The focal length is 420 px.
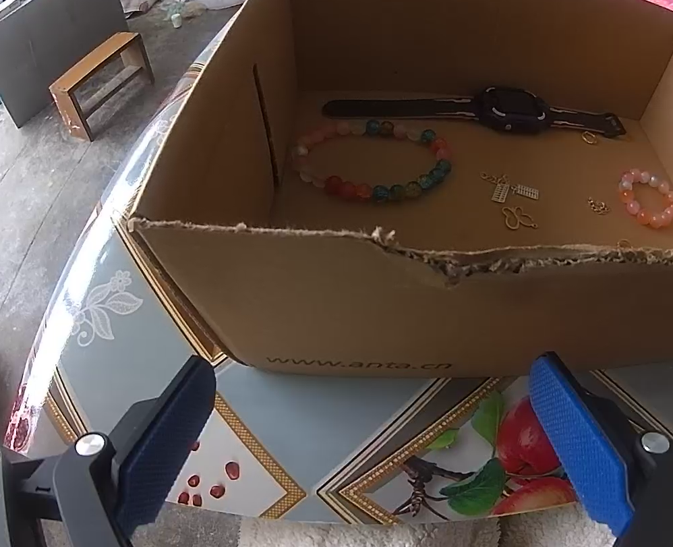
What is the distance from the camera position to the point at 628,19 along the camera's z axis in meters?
0.196

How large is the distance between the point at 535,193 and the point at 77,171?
1122mm

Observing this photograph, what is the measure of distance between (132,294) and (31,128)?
1.391 meters

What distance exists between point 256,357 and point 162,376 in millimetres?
58

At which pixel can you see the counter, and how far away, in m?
[304,452], 0.169 m

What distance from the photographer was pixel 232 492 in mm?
160

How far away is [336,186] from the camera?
231mm

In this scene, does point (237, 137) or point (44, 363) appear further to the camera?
point (44, 363)

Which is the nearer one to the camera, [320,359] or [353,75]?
[320,359]

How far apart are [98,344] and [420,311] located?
0.173 m

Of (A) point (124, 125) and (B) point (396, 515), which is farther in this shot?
(A) point (124, 125)

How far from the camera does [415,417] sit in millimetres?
174

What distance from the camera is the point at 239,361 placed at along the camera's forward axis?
0.182 m

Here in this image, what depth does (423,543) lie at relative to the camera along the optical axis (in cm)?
16.5

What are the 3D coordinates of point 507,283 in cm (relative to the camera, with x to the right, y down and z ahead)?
(4.2, 0.3, 9.5)

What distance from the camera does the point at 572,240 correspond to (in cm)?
21.4

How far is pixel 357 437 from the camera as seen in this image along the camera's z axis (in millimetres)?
171

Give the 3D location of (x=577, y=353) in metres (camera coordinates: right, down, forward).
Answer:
(0.098, 0.035, 0.147)
